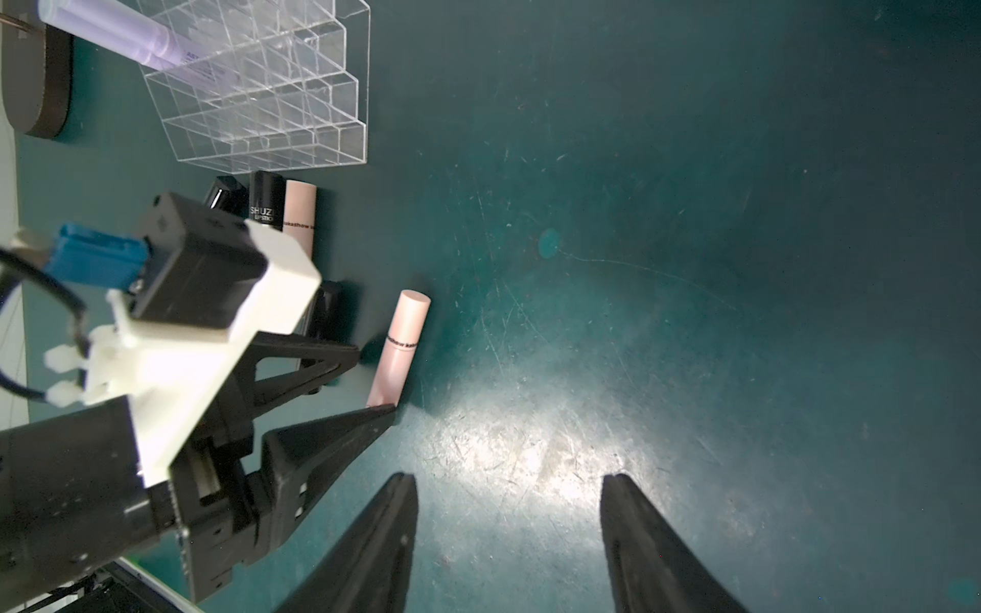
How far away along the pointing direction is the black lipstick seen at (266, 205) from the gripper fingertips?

18.9 cm

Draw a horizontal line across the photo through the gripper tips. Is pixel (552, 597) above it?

no

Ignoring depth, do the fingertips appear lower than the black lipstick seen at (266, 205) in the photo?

yes

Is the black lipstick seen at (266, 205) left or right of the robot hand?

left

